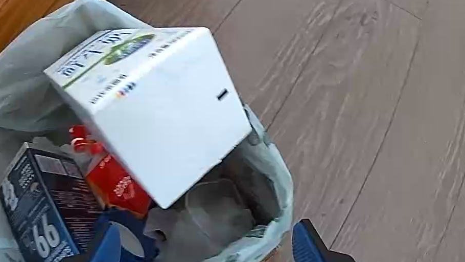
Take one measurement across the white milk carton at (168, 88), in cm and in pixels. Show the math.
Physical size ~ 7.4 cm
Endpoints: (101, 143), (218, 49)
Apparent size = sqrt((218 - 101)**2 + (143 - 49)**2) = 150 px
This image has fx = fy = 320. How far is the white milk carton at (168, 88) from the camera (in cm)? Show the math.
Distance from the camera = focal length * physical size / apparent size = 320 * 7.4 / 150 = 15.8 cm
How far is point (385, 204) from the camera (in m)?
0.34
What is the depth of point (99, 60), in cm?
18.3
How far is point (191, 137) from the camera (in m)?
0.16
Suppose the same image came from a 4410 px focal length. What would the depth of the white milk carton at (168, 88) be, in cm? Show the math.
Distance from the camera = focal length * physical size / apparent size = 4410 * 7.4 / 150 = 217.6 cm
